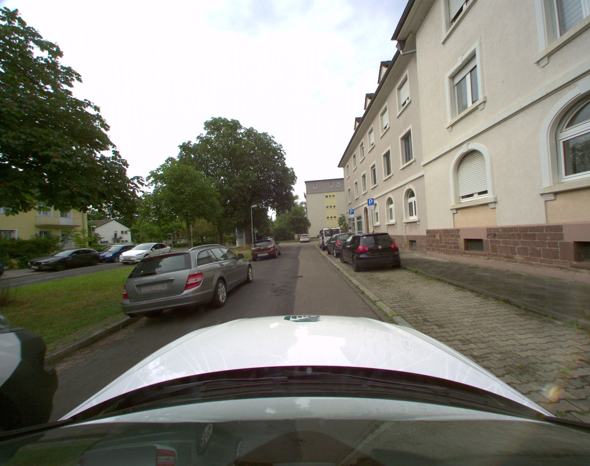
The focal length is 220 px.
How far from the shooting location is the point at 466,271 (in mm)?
6380

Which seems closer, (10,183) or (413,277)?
(10,183)

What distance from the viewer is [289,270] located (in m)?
9.62

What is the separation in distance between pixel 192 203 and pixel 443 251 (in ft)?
45.9

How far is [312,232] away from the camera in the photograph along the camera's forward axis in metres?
58.0

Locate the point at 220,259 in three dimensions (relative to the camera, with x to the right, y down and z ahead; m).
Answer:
(-2.02, 0.70, 5.65)

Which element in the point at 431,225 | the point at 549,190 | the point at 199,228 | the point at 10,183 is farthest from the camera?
the point at 199,228

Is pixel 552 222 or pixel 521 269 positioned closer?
pixel 552 222

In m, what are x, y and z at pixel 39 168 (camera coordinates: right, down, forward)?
(-5.73, -1.37, 4.88)

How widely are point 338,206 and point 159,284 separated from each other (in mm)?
55196

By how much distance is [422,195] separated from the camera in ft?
34.9

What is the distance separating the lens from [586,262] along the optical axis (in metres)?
4.44

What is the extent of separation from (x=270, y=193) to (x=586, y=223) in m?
22.0

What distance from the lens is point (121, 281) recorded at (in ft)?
13.5

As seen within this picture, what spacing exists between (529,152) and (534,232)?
1928 millimetres

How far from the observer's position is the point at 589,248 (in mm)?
4618

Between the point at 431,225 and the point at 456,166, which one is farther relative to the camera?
the point at 431,225

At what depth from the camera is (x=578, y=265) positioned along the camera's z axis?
14.7 ft

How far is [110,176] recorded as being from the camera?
6.29m

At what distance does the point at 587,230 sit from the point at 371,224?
14396mm

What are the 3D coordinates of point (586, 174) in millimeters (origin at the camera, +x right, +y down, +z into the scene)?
(5840, -1146, 4491)

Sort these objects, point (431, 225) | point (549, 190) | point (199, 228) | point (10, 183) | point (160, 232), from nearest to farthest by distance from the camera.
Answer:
point (10, 183), point (549, 190), point (431, 225), point (199, 228), point (160, 232)

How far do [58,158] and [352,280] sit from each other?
25.2 feet
